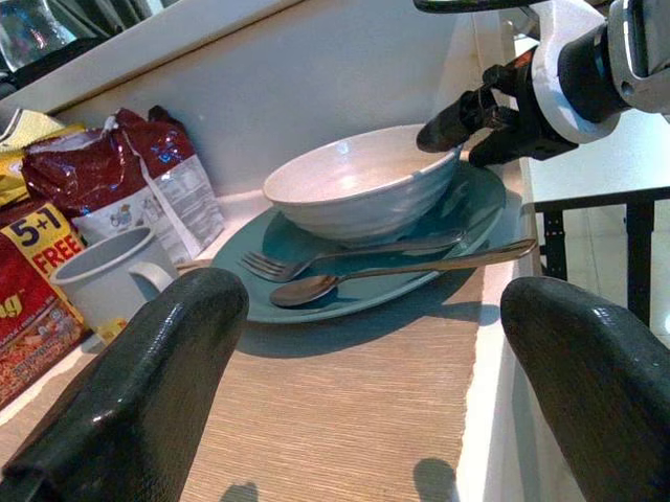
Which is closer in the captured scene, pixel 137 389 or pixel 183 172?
pixel 137 389

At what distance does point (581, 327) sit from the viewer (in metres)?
0.072

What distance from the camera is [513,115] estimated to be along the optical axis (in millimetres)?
256

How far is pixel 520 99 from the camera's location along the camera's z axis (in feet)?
0.807

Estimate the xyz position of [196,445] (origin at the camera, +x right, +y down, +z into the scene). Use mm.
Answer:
(-27, 37, 81)

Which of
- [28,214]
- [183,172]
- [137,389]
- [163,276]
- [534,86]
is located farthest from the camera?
[183,172]

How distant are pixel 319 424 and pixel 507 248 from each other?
5.03 inches

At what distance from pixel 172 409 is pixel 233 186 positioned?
48.6cm

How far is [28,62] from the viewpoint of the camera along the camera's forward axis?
59.9cm

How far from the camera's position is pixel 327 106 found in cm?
42.7

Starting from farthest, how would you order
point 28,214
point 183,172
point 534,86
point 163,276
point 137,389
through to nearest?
point 183,172 → point 28,214 → point 163,276 → point 534,86 → point 137,389

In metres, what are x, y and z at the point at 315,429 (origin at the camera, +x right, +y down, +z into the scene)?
(-0.011, 0.088, 0.211)

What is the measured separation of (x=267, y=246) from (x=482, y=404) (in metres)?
0.239

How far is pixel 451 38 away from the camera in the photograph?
352 mm

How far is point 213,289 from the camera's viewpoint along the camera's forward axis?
3.37 inches

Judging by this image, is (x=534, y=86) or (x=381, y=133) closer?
(x=534, y=86)

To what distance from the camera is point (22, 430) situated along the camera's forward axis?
0.302 m

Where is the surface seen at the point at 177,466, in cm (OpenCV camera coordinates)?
(-2.8, 3.7, 7.3)

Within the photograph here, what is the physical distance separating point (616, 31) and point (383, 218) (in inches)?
6.23

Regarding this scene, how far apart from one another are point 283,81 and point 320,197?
140mm

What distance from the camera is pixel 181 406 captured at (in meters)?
0.073

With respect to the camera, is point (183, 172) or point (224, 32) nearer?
point (224, 32)
